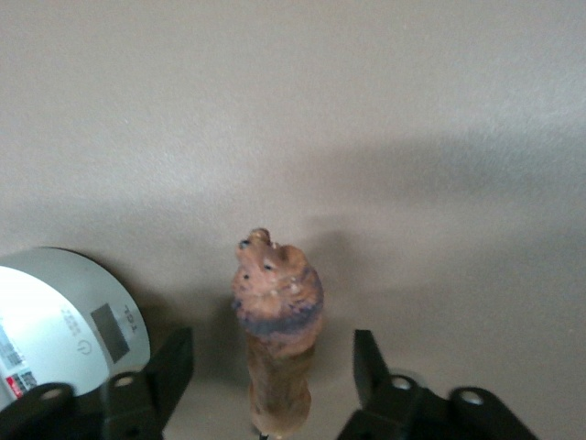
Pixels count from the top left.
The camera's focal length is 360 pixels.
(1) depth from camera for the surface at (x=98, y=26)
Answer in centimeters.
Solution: 18.2 cm
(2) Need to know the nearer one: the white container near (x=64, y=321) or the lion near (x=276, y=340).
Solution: the lion
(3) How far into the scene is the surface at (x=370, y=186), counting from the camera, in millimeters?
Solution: 180 mm
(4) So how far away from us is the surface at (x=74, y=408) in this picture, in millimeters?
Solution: 104 mm
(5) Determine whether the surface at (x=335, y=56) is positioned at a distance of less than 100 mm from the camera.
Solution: no
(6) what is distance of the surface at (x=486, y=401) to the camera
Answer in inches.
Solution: 4.0 in
